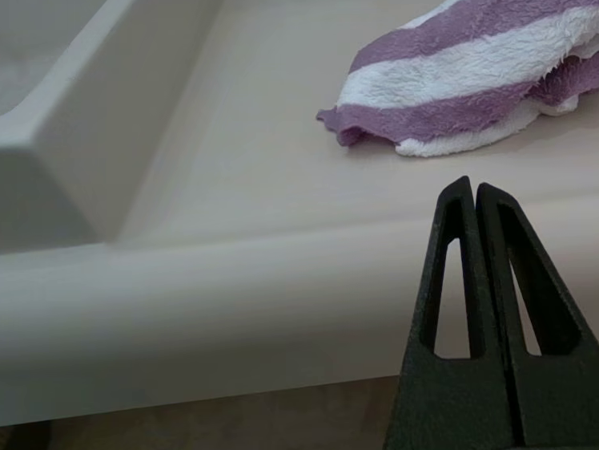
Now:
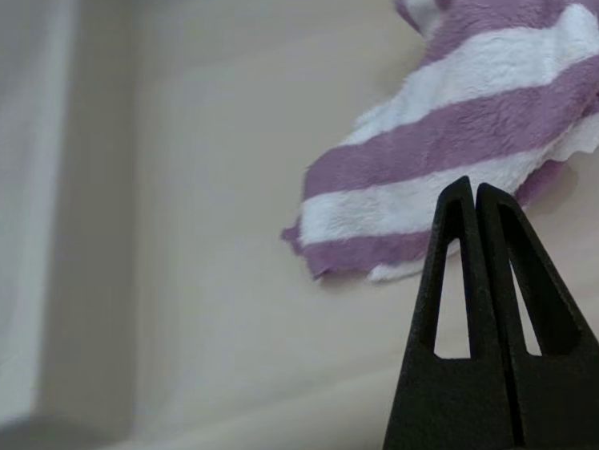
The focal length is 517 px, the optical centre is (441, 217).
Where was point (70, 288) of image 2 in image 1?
[108, 96]
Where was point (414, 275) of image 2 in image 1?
[446, 158]
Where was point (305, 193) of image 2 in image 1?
[353, 68]
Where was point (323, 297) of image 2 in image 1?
[348, 165]
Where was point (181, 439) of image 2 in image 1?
[163, 251]
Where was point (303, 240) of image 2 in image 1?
[340, 102]
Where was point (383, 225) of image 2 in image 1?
[424, 92]
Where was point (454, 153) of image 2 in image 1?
[509, 16]
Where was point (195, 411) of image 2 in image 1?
[187, 234]
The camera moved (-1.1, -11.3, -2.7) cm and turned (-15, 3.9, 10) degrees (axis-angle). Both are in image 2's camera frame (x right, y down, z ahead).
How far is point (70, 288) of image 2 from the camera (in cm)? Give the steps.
In image 1: (108, 96)
Lens distortion: small
Without the rotation = (108, 96) rotated by (15, -3.9, -10) degrees = (-9, 5)
Shift in y = 5 − 288 = -283 px
Pixels from centre = 5 − 217 = -212 px
Depth = (focal length × move down − pixels from centre × move ahead) / shift = (517 × (-11.3) − (-212) × (-2.7)) / (-283) = (-5842.1 − 572.4) / (-283) = -6414.5 / (-283) = 22.7 cm
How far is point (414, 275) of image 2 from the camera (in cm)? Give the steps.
In image 1: (446, 158)
Lens distortion: small
Without the rotation = (446, 158) rotated by (15, -3.9, -10) degrees = (386, 17)
Shift in y = 17 − 275 = -258 px
Pixels from centre = 17 − 217 = -200 px
Depth = (focal length × move down − pixels from centre × move ahead) / shift = (517 × (-11.3) − (-200) × (-2.7)) / (-258) = (-5842.1 − 540) / (-258) = -6382.1 / (-258) = 24.7 cm
